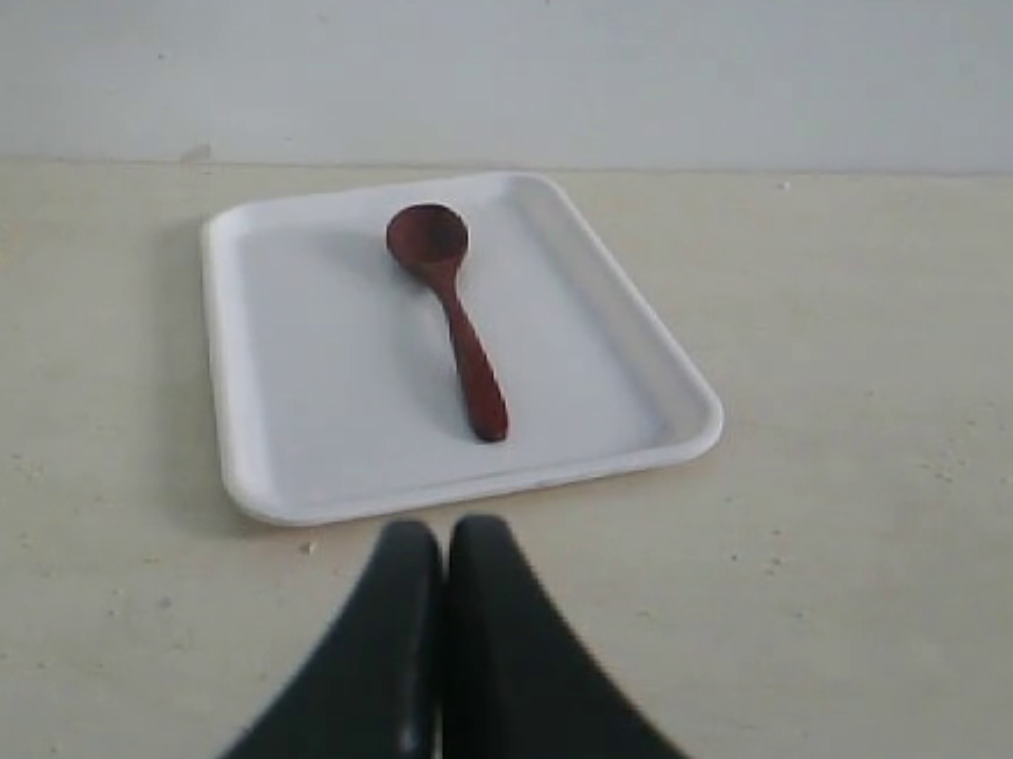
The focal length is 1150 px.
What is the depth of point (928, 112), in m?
0.64
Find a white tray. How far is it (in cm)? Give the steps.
Location: (334, 376)
Edges: (214, 373), (649, 311)
Span in the image = sqrt((649 - 214)^2 + (373 - 311)^2) = 439 px
True span ≈ 19.6 cm
Depth = focal length * true span / span in the image = 1150 * 19.6 / 439 = 51.3 cm
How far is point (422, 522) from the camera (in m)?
0.42
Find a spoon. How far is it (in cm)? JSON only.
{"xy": [427, 236], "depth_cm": 57.3}
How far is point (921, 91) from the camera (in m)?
0.64
